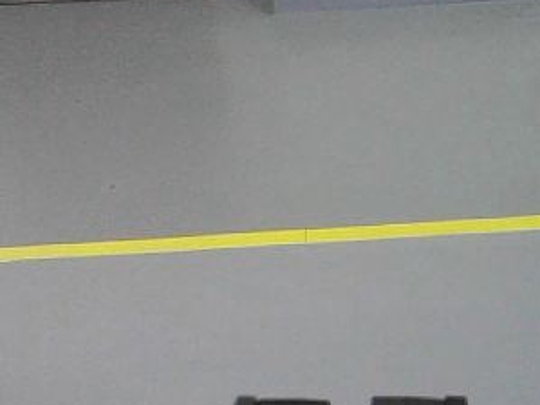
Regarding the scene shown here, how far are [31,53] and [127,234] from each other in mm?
1237

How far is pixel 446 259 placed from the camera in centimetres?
167.6

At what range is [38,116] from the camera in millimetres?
2466

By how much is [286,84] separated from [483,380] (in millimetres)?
1315

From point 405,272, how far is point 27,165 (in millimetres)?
1026

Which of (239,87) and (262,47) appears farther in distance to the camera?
(262,47)

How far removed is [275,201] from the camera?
1941 millimetres

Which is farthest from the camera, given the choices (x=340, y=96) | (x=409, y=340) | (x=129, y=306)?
(x=340, y=96)

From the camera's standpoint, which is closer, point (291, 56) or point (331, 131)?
point (331, 131)

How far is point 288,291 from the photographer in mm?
1644

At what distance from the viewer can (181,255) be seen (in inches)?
70.45

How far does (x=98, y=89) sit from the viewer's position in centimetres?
259.6

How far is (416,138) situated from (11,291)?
983 mm

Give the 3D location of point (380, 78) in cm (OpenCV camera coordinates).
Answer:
(30.7, -34.5, 246.8)

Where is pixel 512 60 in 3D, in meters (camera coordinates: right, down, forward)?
(0.688, -0.405, 2.497)

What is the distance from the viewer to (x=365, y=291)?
161.7 centimetres

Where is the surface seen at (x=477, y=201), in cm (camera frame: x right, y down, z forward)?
(44.0, -0.2, 185.3)

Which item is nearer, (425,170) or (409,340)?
(409,340)

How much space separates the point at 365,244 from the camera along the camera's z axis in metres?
1.75

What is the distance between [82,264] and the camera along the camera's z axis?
1.80 meters

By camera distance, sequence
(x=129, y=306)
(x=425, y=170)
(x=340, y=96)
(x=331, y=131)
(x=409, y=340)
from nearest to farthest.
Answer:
(x=409, y=340)
(x=129, y=306)
(x=425, y=170)
(x=331, y=131)
(x=340, y=96)

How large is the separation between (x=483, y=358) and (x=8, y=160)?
132.9 cm

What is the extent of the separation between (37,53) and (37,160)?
78.1 cm
